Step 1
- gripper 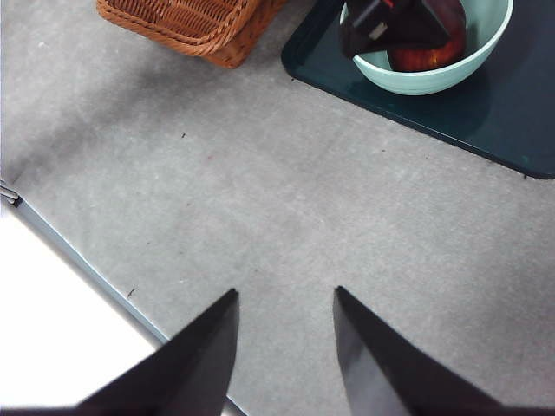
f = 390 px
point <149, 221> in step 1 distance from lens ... 37cm
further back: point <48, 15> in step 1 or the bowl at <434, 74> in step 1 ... point <48, 15> in step 1
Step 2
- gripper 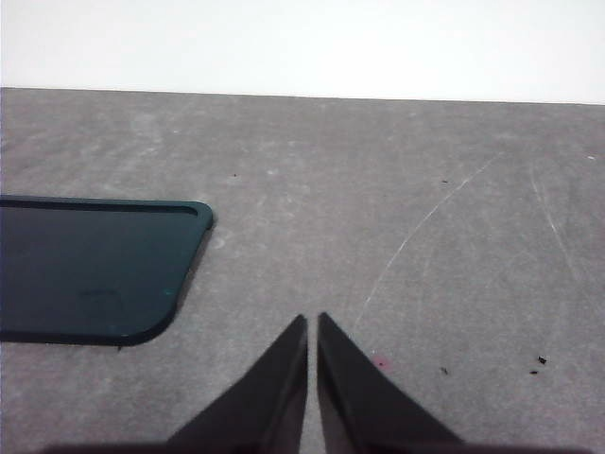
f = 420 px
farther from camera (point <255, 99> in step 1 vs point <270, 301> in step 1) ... point <255, 99> in step 1
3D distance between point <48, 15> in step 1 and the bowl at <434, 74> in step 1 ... 54cm
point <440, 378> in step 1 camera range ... 7cm
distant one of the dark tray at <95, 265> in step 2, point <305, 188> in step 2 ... point <305, 188> in step 2
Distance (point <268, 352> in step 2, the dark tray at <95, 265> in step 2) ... 27cm
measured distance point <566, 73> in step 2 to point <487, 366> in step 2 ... 58cm
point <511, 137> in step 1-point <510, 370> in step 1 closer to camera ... point <510, 370> in step 1
